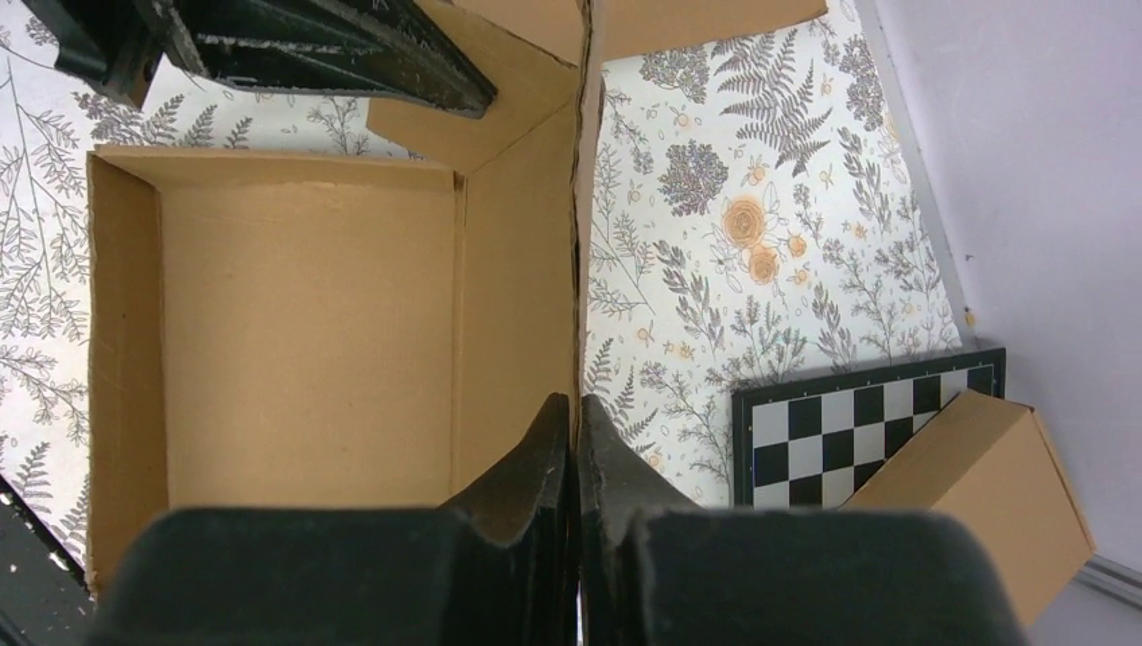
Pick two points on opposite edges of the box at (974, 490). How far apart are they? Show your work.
Real span: about 19.9 cm
Endpoints: (915, 437), (1071, 577)
Apparent span = sqrt((1071 - 915)^2 + (577 - 437)^2) = 210 px
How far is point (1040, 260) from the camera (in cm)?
50.2
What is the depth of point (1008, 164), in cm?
48.3
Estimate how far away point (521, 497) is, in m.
0.079
